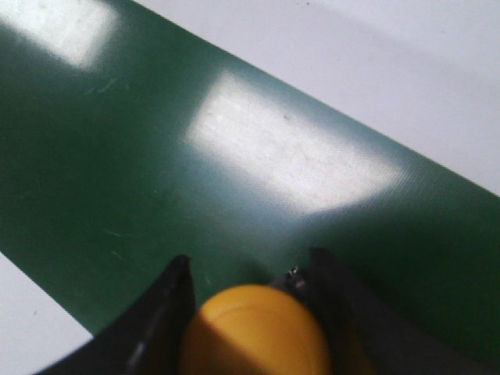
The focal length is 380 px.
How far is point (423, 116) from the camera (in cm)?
23.0
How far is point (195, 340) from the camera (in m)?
0.092
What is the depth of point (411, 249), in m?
0.153
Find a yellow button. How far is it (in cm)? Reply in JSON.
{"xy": [252, 330], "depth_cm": 8.9}
